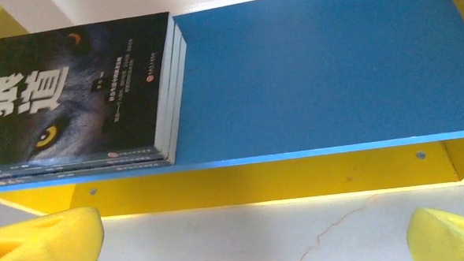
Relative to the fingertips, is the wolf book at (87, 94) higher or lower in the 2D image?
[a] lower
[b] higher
[b] higher
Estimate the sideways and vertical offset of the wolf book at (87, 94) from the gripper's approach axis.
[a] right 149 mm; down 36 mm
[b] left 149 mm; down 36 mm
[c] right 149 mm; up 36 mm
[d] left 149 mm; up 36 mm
[b] left 149 mm; down 36 mm
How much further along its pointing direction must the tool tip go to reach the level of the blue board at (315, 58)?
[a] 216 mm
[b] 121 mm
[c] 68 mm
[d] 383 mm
[a] 216 mm
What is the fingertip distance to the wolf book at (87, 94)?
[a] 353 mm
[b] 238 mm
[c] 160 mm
[b] 238 mm
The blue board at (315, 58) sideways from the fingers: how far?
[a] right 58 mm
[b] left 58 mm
[a] right 58 mm
